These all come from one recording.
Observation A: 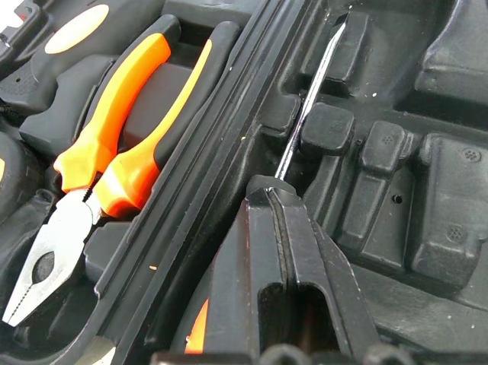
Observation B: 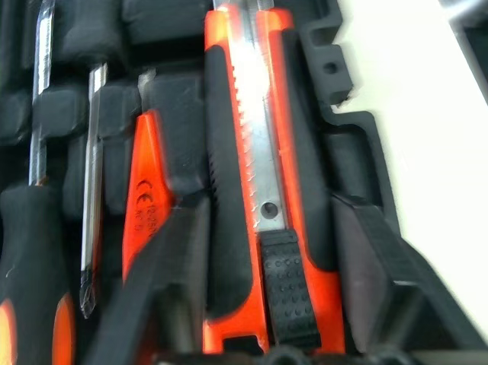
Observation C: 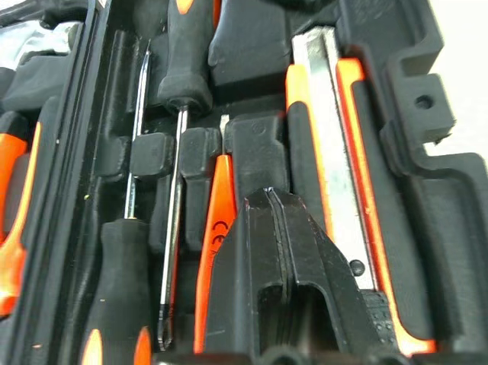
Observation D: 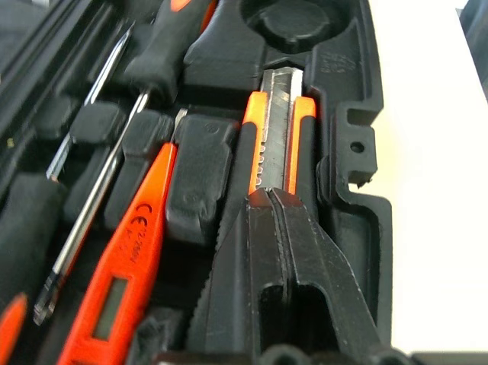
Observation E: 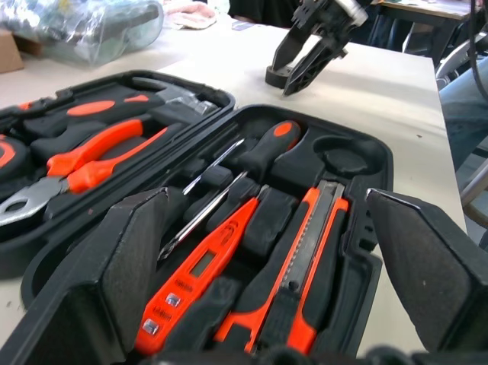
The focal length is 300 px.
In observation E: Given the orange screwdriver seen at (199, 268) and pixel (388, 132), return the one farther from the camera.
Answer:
pixel (388, 132)
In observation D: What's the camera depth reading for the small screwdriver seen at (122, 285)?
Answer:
8.8cm
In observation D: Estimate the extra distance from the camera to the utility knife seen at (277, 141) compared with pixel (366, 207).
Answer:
2.4cm
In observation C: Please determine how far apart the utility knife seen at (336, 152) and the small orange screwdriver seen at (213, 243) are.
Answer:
5.4cm
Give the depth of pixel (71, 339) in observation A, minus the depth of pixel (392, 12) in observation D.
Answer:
-7.0cm
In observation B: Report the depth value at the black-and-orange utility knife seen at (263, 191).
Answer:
10.6cm
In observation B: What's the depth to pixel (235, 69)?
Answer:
11.0cm
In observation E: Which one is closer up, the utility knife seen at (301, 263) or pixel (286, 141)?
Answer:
the utility knife seen at (301, 263)
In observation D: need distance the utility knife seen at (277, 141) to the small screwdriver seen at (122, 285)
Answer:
7.5cm
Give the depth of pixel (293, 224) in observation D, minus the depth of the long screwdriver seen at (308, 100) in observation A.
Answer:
-5.1cm
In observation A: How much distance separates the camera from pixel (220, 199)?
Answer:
10.5cm
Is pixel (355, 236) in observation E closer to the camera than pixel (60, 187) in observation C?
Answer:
no
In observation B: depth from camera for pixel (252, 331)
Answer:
8.7cm
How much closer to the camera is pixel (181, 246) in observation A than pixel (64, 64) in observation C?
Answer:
7.2cm
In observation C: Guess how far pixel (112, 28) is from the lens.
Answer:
16.1cm
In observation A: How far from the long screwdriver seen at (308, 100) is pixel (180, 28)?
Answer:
7.4cm
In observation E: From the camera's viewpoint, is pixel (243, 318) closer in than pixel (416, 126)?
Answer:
yes
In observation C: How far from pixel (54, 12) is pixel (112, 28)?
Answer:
6.6cm
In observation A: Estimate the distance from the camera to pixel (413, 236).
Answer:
9.6cm
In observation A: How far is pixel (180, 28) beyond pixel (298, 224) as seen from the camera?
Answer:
7.5cm
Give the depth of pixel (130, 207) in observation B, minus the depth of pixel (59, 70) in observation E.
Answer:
-31.3cm
